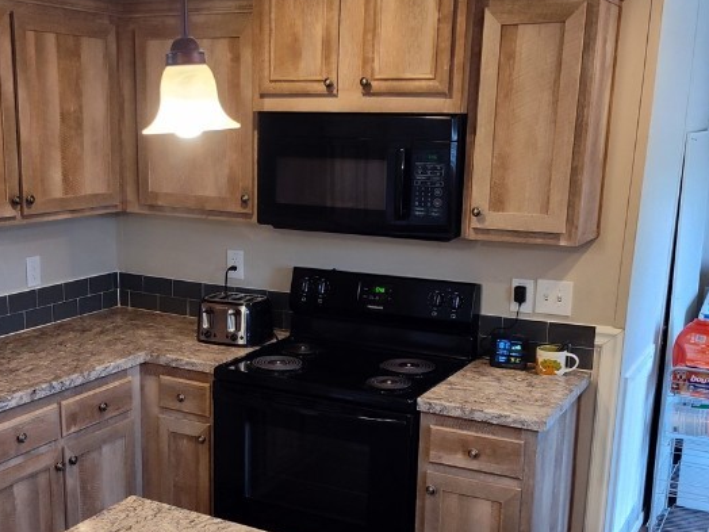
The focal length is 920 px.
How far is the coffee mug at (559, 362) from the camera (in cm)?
320.4
